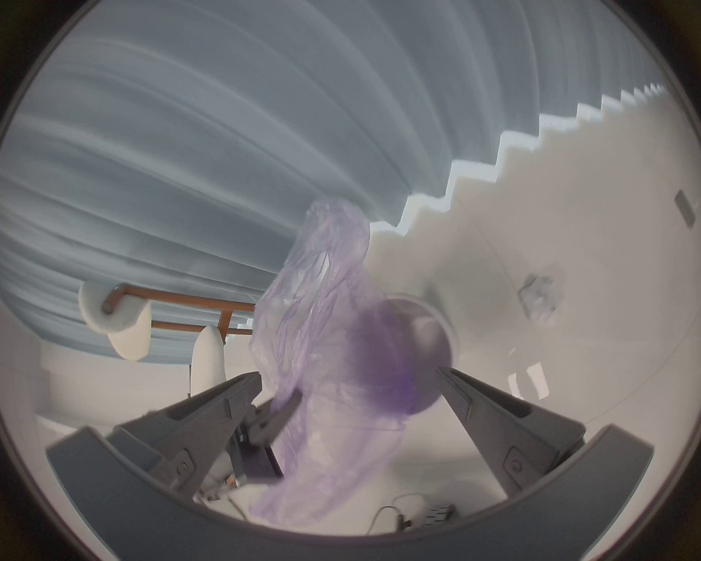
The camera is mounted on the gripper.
[INFO] viewer distance to the point at (379, 205): 19.9 inches
[INFO] the point at (275, 223) depth (from camera): 22.5 inches
[INFO] camera depth of the point at (288, 223): 19.2 inches
[INFO] the point at (457, 154) / the point at (288, 223) distance: 21.0 inches
[INFO] the point at (457, 154) observed depth: 17.5 inches
[INFO] the point at (423, 289) depth from viewpoint: 20.7 inches
[INFO] range the point at (379, 205) to the point at (423, 289): 10.7 inches
[INFO] the point at (191, 204) depth estimate: 15.8 inches
